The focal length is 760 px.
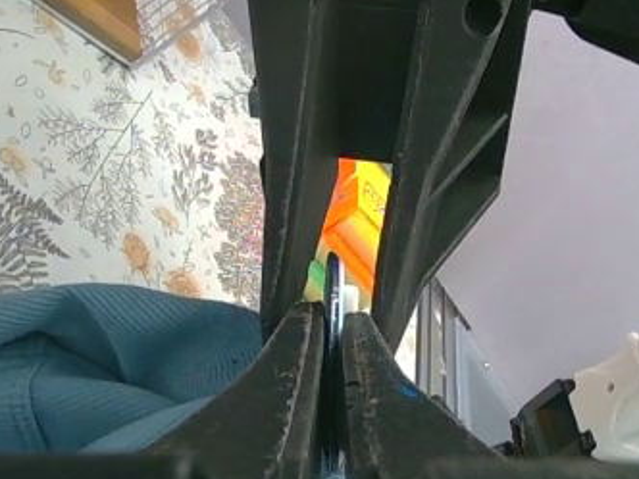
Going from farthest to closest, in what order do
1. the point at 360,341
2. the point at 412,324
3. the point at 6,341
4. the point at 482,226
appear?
the point at 482,226 > the point at 412,324 > the point at 6,341 > the point at 360,341

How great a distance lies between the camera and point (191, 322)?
255 millimetres

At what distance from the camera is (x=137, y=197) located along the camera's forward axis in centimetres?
42.9

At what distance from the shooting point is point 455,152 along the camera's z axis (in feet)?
0.61

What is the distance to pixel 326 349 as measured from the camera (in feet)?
0.44

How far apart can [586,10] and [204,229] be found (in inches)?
11.21

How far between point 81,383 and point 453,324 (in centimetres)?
64.0

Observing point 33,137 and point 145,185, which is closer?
point 33,137

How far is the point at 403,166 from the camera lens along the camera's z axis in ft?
0.55

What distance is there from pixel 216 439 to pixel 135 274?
1.064ft

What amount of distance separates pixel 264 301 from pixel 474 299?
2.353 ft

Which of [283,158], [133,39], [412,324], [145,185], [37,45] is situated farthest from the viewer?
[412,324]

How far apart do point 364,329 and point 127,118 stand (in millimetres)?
364

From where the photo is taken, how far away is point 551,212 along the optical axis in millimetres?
785

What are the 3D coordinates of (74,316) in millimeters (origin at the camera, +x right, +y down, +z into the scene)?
(-80, 25, 248)

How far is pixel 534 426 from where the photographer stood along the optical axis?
553 mm

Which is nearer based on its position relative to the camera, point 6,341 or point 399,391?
point 399,391

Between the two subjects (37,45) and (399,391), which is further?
(37,45)

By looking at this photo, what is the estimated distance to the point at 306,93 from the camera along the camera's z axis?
0.17 metres

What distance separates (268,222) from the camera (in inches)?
6.69

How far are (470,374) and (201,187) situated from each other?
436mm

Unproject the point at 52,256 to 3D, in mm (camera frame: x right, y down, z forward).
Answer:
(-122, 8, 350)

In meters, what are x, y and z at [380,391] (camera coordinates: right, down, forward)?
(0.008, 0.020, 0.099)
